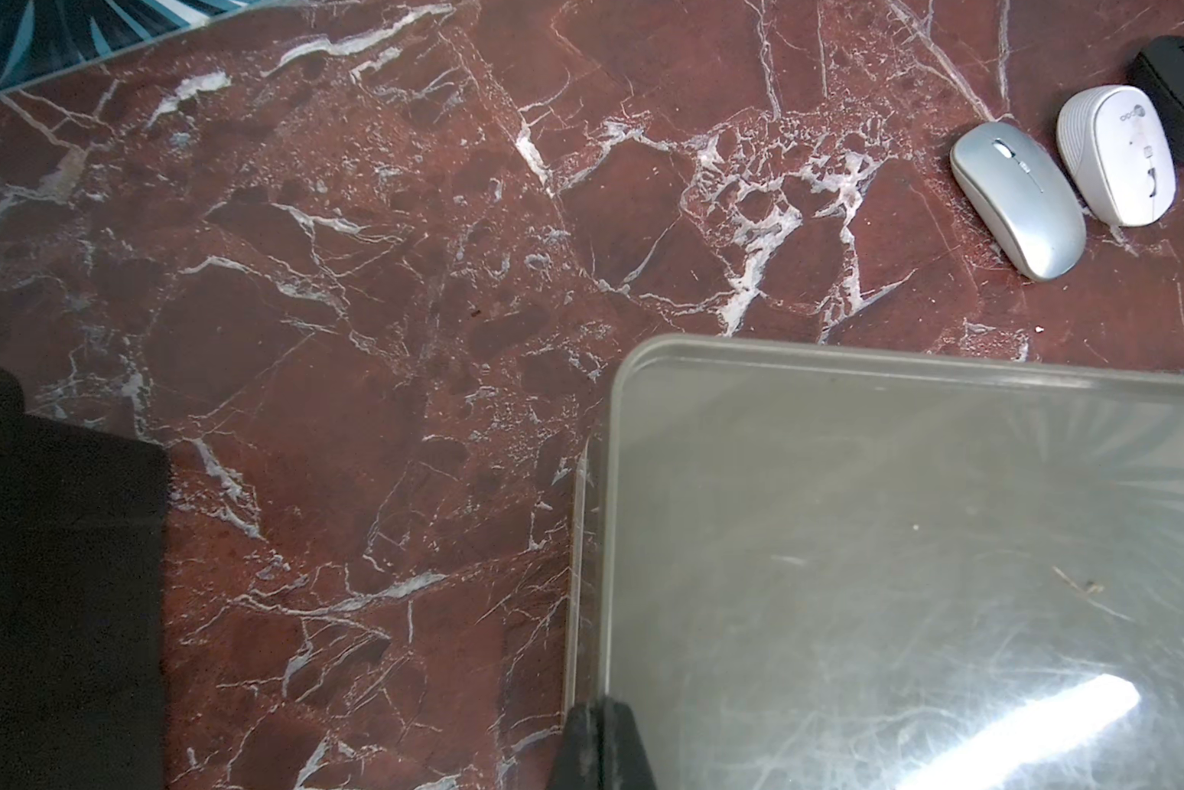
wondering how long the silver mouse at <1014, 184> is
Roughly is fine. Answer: I'd guess 11 centimeters.
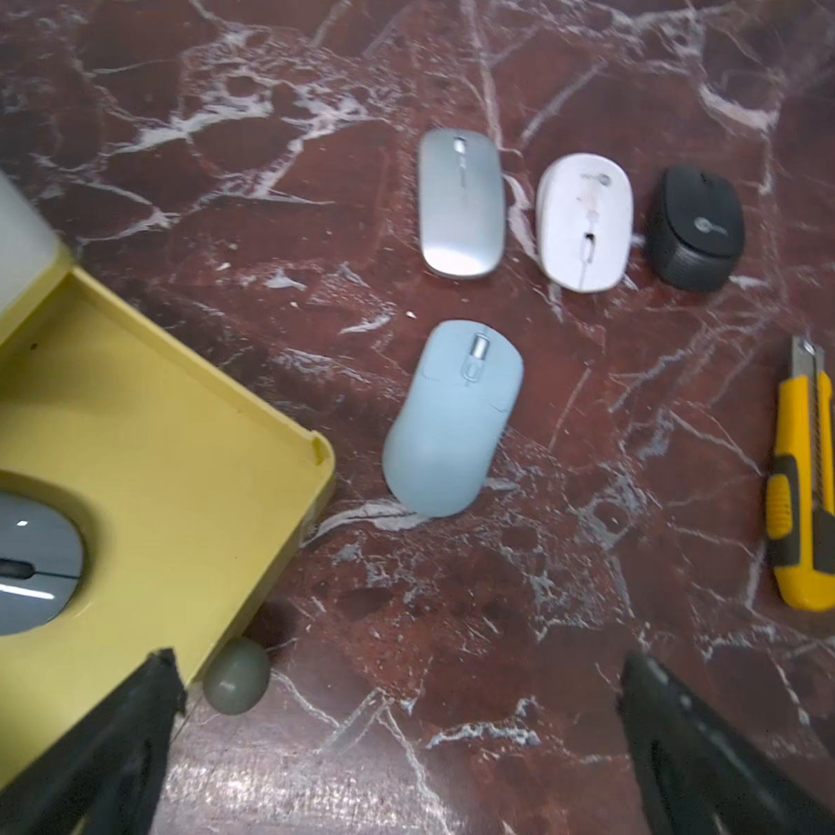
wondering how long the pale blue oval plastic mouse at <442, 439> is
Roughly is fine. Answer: I'd guess 11 centimeters.
